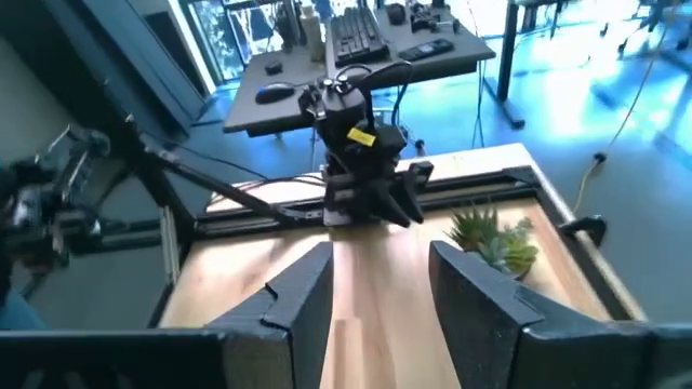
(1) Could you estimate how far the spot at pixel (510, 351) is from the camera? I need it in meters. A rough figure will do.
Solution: 0.06 m.
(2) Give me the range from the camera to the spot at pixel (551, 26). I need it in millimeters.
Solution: 3308 mm.
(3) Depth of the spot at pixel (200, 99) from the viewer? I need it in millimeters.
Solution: 3370 mm.
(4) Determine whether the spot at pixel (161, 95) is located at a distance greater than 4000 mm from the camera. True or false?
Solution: False.
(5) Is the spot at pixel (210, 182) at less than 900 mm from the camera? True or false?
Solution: True.
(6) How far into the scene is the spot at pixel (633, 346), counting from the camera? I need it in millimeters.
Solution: 39 mm.
